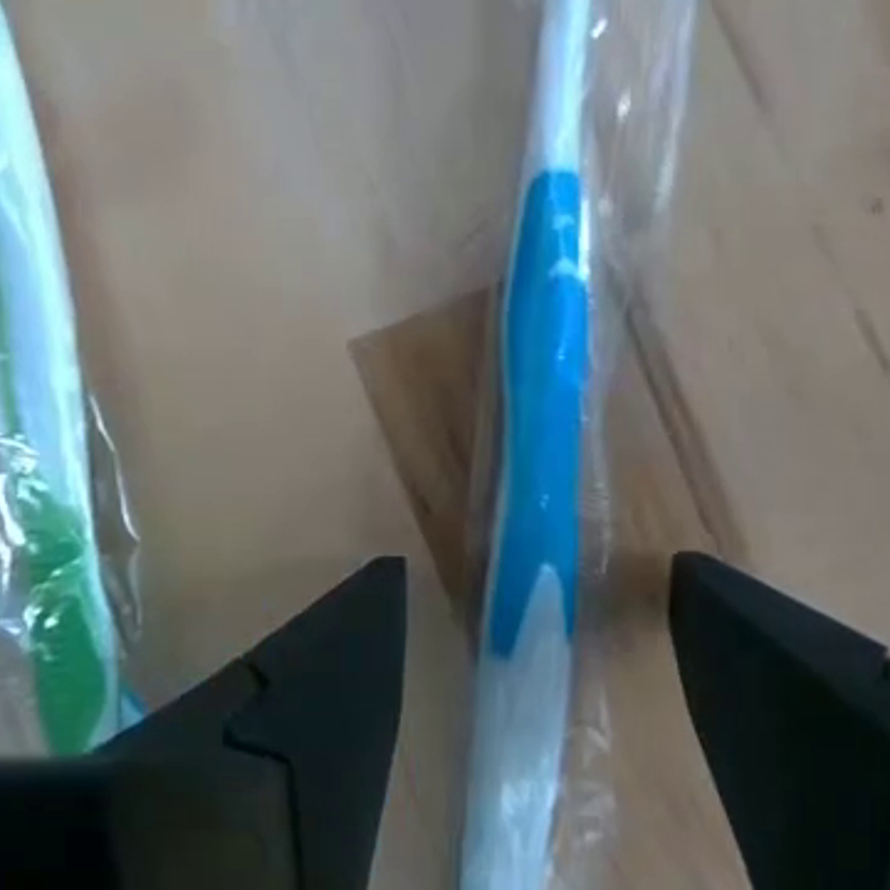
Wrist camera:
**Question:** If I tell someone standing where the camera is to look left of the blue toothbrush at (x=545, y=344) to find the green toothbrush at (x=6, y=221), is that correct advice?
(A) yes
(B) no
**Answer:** (A) yes

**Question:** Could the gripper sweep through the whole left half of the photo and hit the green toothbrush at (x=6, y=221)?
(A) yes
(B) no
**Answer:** (A) yes

